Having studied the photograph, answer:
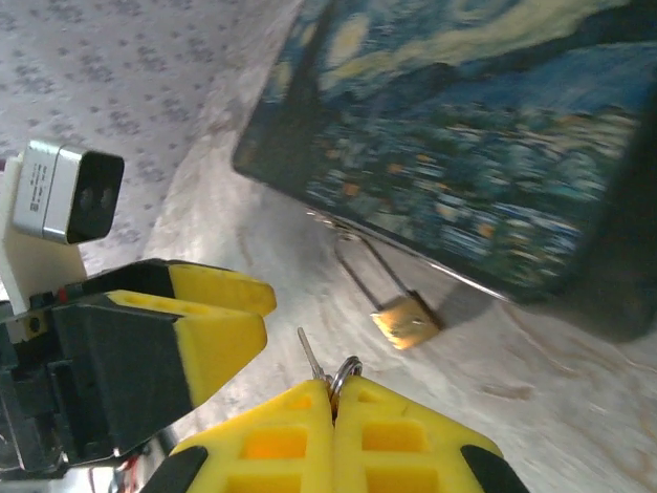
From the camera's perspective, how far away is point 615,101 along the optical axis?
0.103 meters

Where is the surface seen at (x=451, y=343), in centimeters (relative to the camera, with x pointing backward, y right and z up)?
(-21.3, 6.4, -5.1)

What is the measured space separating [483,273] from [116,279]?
18.0cm

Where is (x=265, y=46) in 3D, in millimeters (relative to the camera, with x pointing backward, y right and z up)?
(-555, -86, 272)

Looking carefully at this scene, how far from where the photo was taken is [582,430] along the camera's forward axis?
0.159 meters

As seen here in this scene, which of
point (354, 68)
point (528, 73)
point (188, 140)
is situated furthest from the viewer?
point (188, 140)

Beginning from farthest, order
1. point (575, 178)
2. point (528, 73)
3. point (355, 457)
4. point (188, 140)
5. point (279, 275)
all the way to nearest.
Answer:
point (188, 140) → point (279, 275) → point (528, 73) → point (575, 178) → point (355, 457)

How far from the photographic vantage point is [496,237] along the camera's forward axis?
11.7 cm

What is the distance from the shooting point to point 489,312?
0.203 metres

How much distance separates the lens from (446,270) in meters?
0.128

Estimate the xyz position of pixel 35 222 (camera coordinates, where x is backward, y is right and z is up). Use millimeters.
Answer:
(-171, -124, 10)

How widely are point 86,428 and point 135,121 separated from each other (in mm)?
635

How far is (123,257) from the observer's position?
0.708 meters

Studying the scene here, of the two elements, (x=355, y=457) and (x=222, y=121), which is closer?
(x=355, y=457)

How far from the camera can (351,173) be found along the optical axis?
0.179m

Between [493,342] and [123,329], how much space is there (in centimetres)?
16.2

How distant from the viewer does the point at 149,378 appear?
0.149m

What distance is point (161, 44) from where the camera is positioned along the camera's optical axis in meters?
0.678

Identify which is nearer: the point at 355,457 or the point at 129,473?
the point at 355,457

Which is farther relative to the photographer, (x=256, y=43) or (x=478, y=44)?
(x=256, y=43)

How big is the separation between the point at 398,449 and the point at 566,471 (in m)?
0.129

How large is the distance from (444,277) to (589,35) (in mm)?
138

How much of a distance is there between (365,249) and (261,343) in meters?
0.131
